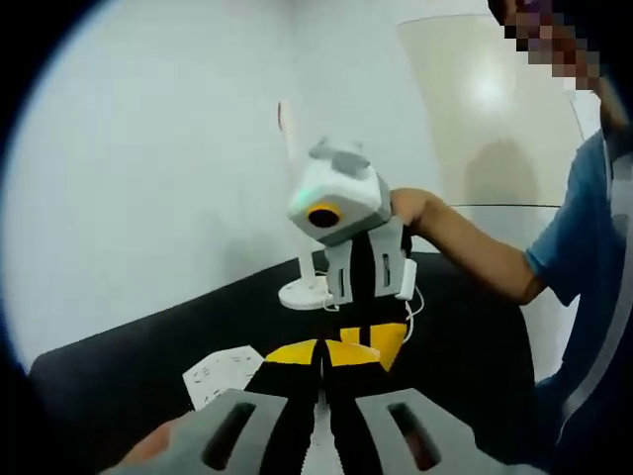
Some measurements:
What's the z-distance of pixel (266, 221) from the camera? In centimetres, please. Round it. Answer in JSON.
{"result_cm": 69}
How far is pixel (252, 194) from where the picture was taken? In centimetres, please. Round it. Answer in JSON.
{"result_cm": 64}
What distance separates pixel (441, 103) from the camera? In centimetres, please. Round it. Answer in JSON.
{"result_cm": 47}
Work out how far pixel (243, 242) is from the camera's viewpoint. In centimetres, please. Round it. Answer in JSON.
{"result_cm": 62}
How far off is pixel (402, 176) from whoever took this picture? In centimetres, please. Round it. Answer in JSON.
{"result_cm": 62}
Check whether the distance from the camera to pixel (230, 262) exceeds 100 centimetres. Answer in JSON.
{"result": false}
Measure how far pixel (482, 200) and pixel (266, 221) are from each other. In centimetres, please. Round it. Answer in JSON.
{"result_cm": 71}
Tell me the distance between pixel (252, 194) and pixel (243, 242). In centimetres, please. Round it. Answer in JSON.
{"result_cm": 16}
